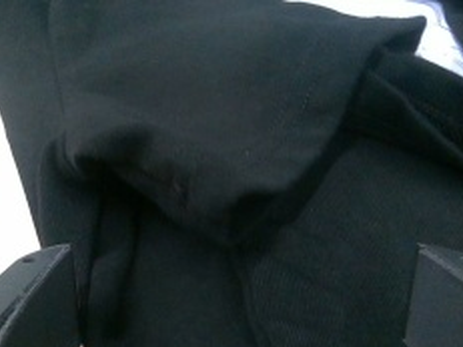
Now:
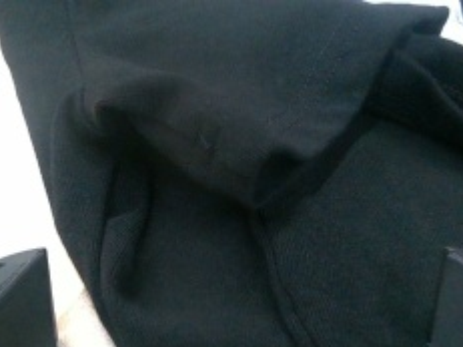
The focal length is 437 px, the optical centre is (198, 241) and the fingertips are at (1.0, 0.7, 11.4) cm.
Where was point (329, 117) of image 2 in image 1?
[304, 142]
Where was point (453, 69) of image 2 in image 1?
[425, 87]
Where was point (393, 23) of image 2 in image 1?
[364, 43]
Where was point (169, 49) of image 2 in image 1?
[148, 81]
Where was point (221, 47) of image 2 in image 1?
[199, 75]
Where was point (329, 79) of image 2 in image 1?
[304, 103]
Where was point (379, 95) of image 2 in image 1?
[355, 115]
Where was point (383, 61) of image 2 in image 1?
[356, 82]
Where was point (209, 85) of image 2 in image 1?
[183, 126]
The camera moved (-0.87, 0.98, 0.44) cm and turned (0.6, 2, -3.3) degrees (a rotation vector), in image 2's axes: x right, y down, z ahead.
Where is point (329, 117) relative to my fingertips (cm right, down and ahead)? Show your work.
Match in image 1: (304, 142)
Lens distortion: small
Corrected for the turn = (304, 142) rotated by (-0.6, -2, 3.3) degrees = (293, 153)
Parallax in x = 293 − 329 = -36 px
Pixels from centre = 293 − 198 = 95 px
Depth = (focal length × move right − pixels from centre × move ahead) ÷ parallax = (437 × (-0.87) − 95 × 0.44) ÷ (-36) = (-380.19 − 41.8) ÷ (-36) = -421.99 ÷ (-36) = 11.7 cm
Right of the camera = (x − centre x) × depth ÷ focal length = (329 − 198) × 11.7 ÷ 437 = 3.5 cm
Down from the camera = (y − centre y) × depth ÷ focal length = (117 − 241) × 11.7 ÷ 437 = -3.3 cm
Offset = (right, down, depth) − fingertips = (3.5, -3.3, 11.7) − (1.0, 0.7, 11.4) = (2.5, -4.0, 0.3) cm
Between the fingers? no
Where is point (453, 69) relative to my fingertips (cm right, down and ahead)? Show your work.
Match in image 1: (425, 87)
Lens distortion: small
Corrected for the turn = (425, 87) rotated by (-0.6, -2, 3.3) degrees = (413, 107)
Parallax in x = 413 − 453 = -40 px
Pixels from centre = 413 − 198 = 215 px
Depth = (focal length × move right − pixels from centre × move ahead) ÷ parallax = (437 × (-0.87) − 215 × 0.44) ÷ (-40) = (-380.19 − 94.6) ÷ (-40) = -474.79 ÷ (-40) = 11.9 cm
Right of the camera = (x − centre x) × depth ÷ focal length = (453 − 198) × 11.9 ÷ 437 = 6.9 cm
Down from the camera = (y − centre y) × depth ÷ focal length = (69 − 241) × 11.9 ÷ 437 = -4.7 cm
Offset = (right, down, depth) − fingertips = (6.9, -4.7, 11.9) − (1.0, 0.7, 11.4) = (5.9, -5.4, 0.5) cm
Between the fingers? no
